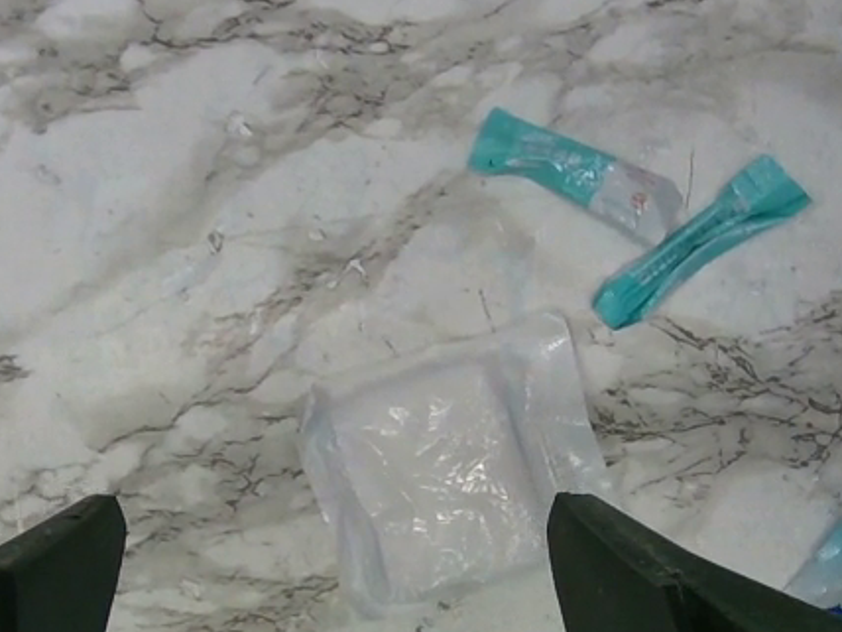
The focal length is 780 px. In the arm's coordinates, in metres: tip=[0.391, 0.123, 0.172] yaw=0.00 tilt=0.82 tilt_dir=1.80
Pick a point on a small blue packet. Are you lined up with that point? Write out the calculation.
Small blue packet: at (762, 197)
Spot straight below the gripper: (439, 428)
Offset right in the picture ≈ 0.111 m
Offset up in the picture ≈ 0.080 m
Picture right, in the arm's axes = (cos(yaw), sin(yaw)) = (cos(0.00), sin(0.00)) = (1.000, 0.000)
Picture up, in the arm's axes = (-sin(yaw), cos(yaw)) = (0.000, 1.000)
Move = offset right * picture right + offset up * picture up = 0.111 * (1.000, 0.000) + 0.080 * (0.000, 1.000) = (0.111, 0.080) m
Goal = tip + move = (0.391, 0.123) + (0.111, 0.080) = (0.502, 0.203) m
Length of the move = sqrt(0.111^2 + 0.080^2) = 0.137 m
Lined up (within 0.02 m)? 0.137 >= 0.02, so no
